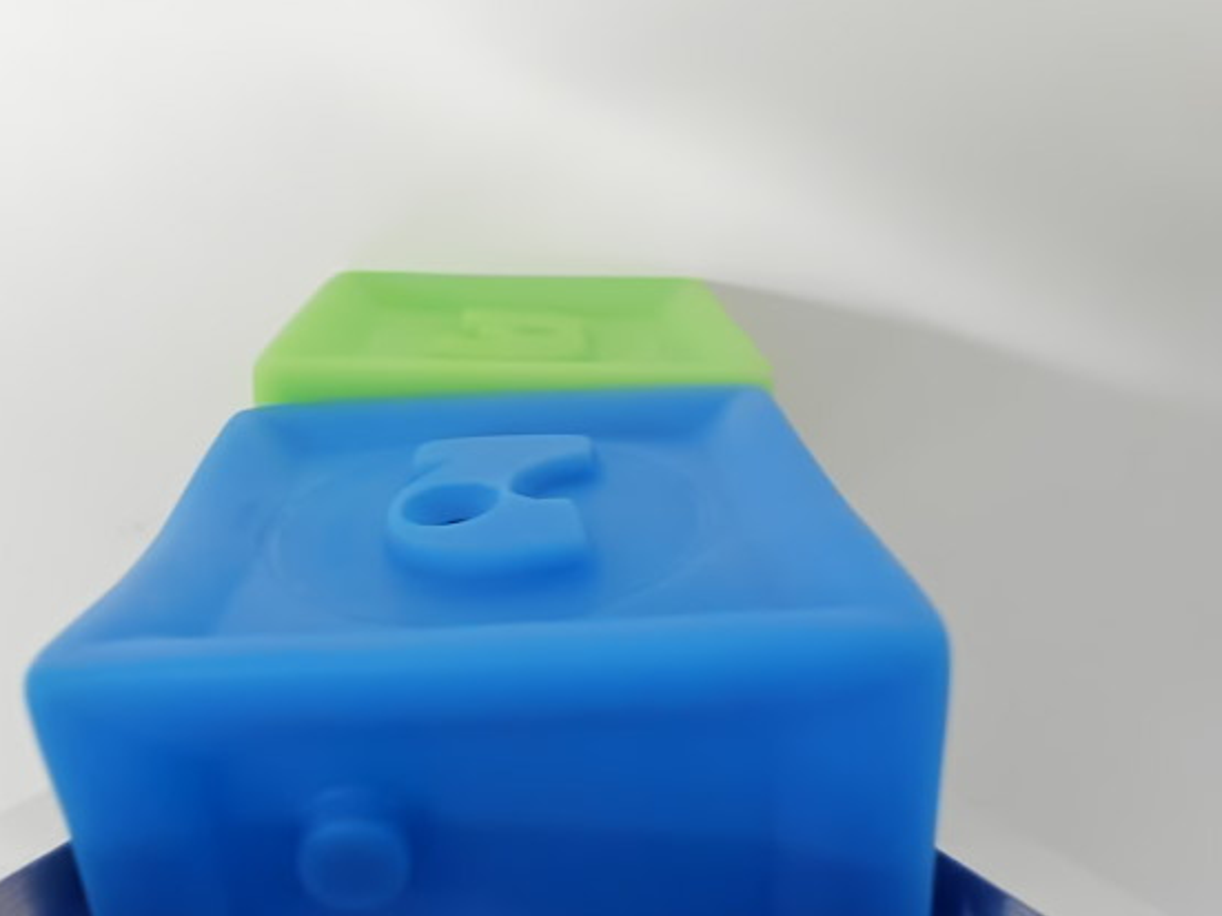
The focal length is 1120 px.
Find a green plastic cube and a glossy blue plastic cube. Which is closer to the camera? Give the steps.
Green plastic cube: pixel (382, 331), depth ≈ 13.5 cm
Glossy blue plastic cube: pixel (520, 673), depth ≈ 6.9 cm
Depths: 6.9 < 13.5
Closer to the camera: glossy blue plastic cube
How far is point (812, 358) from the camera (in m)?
0.166
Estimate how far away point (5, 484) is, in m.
0.171
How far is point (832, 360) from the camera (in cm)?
16.6
